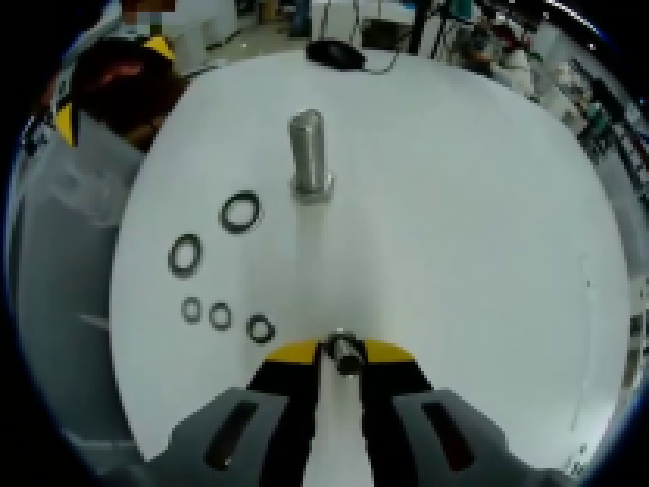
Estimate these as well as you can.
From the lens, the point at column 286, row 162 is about 16.9 centimetres away.
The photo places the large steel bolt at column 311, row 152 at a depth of 11.3 centimetres.
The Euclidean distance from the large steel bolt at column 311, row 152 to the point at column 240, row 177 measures 8.5 centimetres.
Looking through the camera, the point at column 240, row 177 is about 16.5 centimetres away.
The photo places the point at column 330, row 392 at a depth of 11.3 centimetres.
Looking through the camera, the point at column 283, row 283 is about 13.6 centimetres away.
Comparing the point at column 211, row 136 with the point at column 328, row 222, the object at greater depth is the point at column 211, row 136.
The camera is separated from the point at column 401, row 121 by 19.2 centimetres.
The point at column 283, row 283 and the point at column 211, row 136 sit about 18.5 centimetres from each other.
